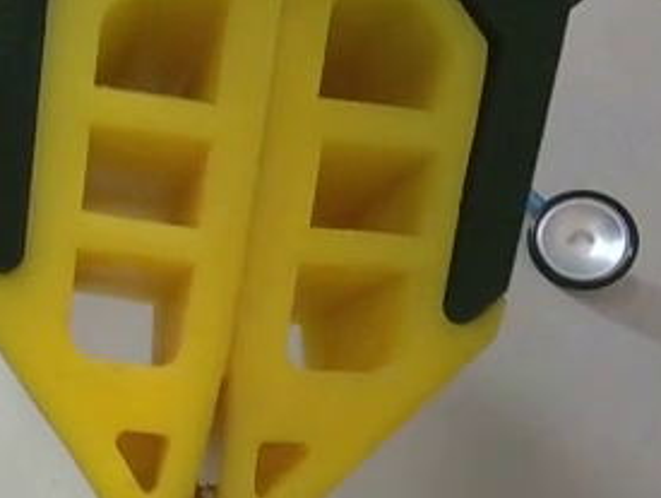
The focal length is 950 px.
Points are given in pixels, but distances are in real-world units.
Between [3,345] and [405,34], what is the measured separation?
47 mm

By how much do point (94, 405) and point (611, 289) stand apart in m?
0.387

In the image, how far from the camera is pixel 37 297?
0.082 m

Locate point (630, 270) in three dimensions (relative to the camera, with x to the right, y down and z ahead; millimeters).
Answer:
(135, 10, 457)

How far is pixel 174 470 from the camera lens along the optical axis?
87mm

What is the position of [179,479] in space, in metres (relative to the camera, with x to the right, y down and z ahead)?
(-0.014, 0.022, 0.087)

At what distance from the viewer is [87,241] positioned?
0.082 meters

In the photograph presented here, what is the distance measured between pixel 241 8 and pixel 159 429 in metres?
0.039

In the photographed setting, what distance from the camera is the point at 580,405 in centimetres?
39.2

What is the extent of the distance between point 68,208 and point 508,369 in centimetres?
32.6

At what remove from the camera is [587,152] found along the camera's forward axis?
1.654ft

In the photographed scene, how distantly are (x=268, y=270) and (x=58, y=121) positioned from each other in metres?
0.023

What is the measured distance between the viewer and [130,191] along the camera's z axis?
0.295 ft

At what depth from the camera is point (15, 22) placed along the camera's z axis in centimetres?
7.9

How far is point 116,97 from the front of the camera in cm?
8.2

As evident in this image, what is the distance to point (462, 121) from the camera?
0.091 meters

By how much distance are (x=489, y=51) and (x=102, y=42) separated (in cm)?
3.6

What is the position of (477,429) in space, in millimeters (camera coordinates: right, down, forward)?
(54, 68, 364)
